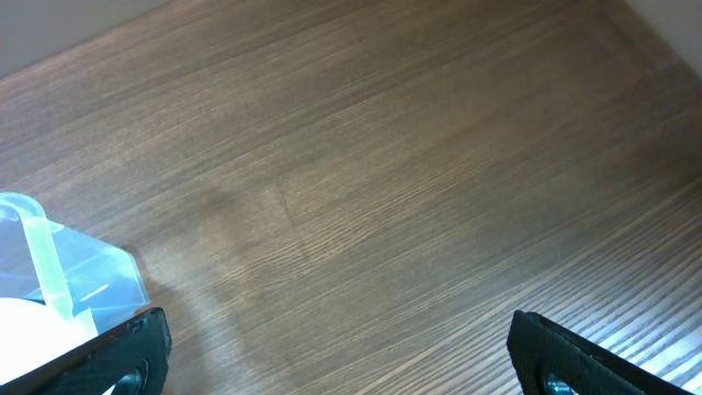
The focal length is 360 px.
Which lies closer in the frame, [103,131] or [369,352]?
[369,352]

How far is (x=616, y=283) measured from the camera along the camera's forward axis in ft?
1.13

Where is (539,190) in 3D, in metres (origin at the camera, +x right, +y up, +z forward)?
(0.202, 0.006, 0.374)

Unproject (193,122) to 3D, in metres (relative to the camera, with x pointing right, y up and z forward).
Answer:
(-0.176, 0.084, 0.405)

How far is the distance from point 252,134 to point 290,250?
0.455ft

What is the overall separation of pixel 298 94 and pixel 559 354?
15.12 inches

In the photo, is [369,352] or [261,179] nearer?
[369,352]

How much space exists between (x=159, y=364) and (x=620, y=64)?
1.745 ft

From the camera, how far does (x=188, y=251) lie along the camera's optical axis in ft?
1.19

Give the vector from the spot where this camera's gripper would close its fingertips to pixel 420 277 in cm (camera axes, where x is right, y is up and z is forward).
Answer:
(7.2, -4.5, 25.6)

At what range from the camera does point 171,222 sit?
0.37 meters

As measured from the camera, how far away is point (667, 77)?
410 mm

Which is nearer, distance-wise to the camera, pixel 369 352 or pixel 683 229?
pixel 369 352

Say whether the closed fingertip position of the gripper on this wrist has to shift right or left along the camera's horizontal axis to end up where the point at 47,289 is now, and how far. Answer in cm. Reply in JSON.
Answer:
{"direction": "left", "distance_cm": 19.5}

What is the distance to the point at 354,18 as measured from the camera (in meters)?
0.44

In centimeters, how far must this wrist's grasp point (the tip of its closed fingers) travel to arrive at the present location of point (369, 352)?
26.3

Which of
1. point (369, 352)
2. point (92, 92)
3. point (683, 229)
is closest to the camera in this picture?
point (369, 352)

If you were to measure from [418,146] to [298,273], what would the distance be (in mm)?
186

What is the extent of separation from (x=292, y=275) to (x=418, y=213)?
14.3 cm

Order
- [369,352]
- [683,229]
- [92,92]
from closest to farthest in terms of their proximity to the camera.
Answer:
[369,352], [683,229], [92,92]

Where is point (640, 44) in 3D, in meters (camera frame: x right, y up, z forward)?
(0.351, 0.182, 0.424)

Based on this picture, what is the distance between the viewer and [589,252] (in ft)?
1.16

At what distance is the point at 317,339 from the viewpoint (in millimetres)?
336

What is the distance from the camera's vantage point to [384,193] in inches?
14.80

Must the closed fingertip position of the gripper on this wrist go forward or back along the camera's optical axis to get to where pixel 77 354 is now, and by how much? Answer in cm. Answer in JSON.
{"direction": "back", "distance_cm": 2.9}

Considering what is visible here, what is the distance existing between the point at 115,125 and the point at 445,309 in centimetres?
41.3

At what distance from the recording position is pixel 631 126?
39.3 cm
